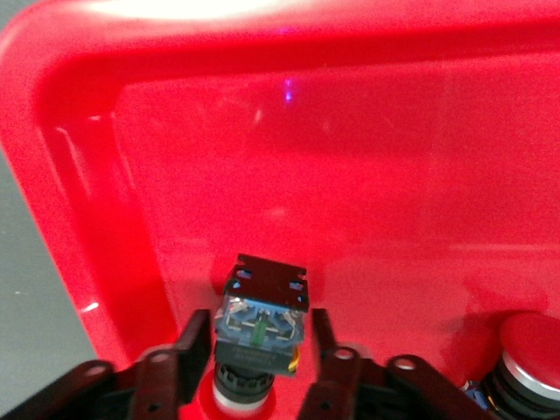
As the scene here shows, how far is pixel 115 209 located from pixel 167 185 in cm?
2.2

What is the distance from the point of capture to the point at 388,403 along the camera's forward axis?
0.103 meters

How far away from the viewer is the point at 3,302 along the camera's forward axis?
17.1 cm

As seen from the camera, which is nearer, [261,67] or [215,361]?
[261,67]

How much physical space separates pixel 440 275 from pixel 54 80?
6.35 inches

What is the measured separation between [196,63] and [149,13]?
21 millimetres

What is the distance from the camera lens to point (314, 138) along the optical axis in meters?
0.125

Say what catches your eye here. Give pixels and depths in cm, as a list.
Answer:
- tray floor [350, 175]: 13.1 cm

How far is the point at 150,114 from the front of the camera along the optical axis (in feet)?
0.407

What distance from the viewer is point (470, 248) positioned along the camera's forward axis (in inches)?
5.60

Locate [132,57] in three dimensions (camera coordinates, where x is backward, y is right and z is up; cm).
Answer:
(-10.1, -4.5, 4.7)

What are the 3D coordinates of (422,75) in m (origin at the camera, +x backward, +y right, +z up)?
(-0.113, 0.047, 0.046)

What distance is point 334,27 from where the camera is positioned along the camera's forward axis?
0.092m

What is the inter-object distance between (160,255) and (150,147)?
5.0cm

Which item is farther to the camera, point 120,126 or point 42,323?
point 42,323

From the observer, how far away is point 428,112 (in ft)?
0.388

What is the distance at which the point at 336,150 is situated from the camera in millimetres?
127

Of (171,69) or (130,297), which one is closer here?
(171,69)
